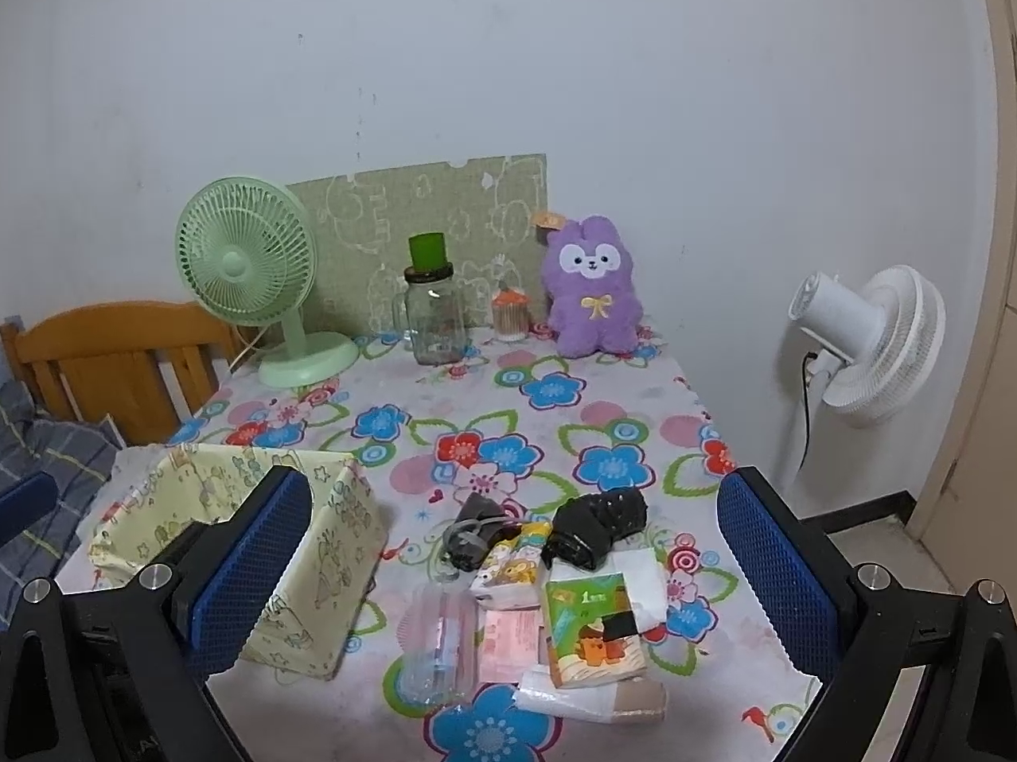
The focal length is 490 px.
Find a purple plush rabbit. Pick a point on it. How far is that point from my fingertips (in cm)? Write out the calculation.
Where the fingertips would meet: pixel (517, 465), depth ~ 12.9 cm
Purple plush rabbit: pixel (591, 287), depth ~ 69.1 cm
Ahead = object depth - fingertip depth = 69.1 - 12.9 = 56.2 cm
Right of the fingertips ~ 11.0 cm
Down from the fingertips ~ -9.8 cm
Total distance = sqrt(ahead**2 + right**2 + down**2) = sqrt(56.2**2 + 11.0**2 + (-9.8)**2) = 58.1 cm
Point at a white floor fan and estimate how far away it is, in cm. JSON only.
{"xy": [868, 343], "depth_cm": 63.5}
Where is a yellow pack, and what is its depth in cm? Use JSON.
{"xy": [510, 565], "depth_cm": 32.0}
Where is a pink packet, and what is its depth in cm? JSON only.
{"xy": [510, 642], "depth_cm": 28.6}
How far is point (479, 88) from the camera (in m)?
0.696
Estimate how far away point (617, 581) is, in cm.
28.5
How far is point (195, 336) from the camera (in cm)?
81.5
